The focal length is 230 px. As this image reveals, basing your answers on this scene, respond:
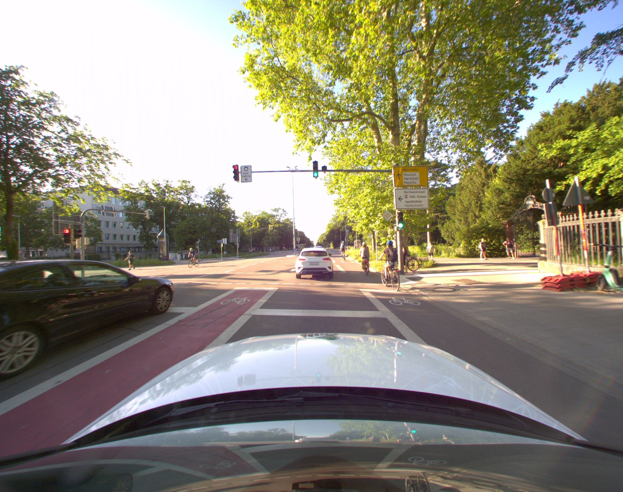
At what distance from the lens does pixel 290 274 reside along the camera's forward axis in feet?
42.2

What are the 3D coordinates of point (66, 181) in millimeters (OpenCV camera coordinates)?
(-13351, -3333, 12496)

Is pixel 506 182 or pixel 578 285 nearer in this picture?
pixel 578 285

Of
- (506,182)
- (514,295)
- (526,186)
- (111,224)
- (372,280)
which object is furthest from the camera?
(111,224)

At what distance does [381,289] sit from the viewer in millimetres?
8261

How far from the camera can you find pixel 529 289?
6.54 meters

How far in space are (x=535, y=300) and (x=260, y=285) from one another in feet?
27.5

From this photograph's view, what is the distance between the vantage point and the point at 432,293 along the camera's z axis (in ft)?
23.7

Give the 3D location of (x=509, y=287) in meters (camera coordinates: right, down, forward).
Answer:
(5.79, 1.27, 6.97)

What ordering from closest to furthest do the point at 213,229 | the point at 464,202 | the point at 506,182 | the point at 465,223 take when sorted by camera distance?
the point at 506,182 < the point at 465,223 < the point at 464,202 < the point at 213,229

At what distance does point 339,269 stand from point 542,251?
956 cm

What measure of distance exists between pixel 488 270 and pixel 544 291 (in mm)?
5031

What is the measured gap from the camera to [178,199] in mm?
52631

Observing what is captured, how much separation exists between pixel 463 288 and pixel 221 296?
306 inches

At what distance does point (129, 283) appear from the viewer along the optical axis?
15.7 feet

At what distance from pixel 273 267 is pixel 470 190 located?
38.6 meters

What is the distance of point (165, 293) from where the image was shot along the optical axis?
18.8 ft

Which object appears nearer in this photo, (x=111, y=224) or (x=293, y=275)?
(x=293, y=275)

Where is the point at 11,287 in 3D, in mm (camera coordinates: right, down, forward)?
(-3607, 502, 2763)

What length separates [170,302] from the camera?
5.90 metres

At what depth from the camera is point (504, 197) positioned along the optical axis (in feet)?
80.7

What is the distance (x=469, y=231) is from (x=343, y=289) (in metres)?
19.2

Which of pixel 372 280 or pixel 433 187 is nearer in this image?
pixel 372 280
